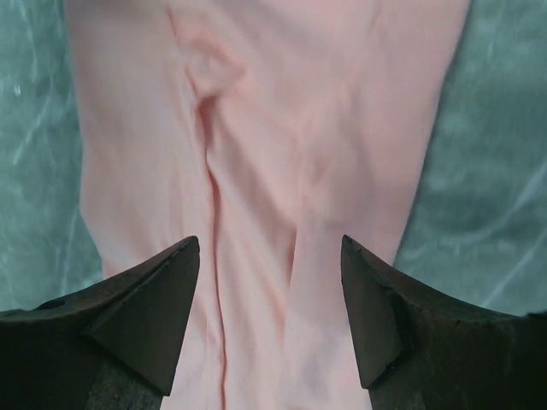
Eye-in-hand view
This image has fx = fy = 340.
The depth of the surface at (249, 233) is 23.8 cm.
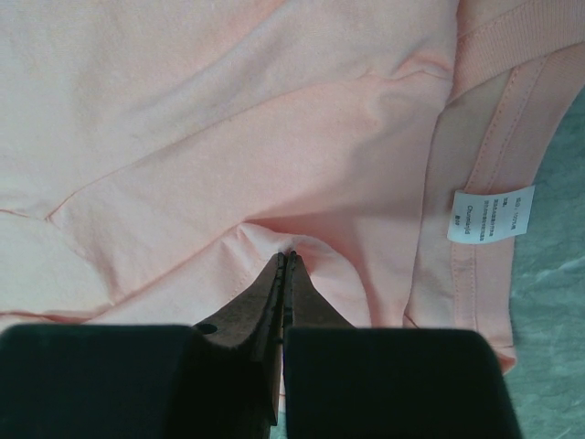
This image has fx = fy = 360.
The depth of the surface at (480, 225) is 16.4 cm.
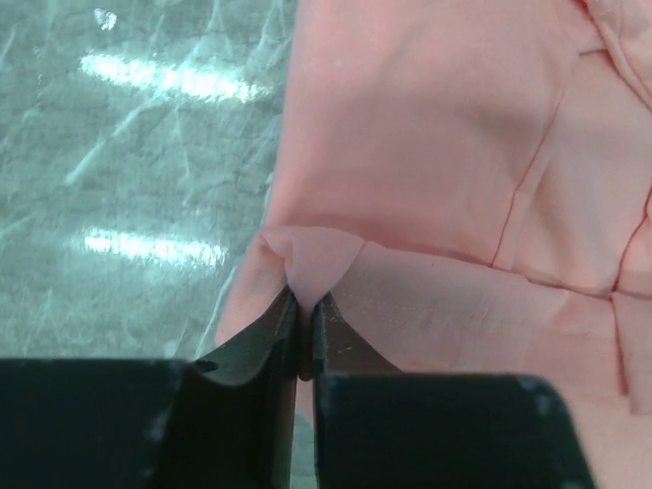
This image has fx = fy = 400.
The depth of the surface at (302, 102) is 16.1 cm.
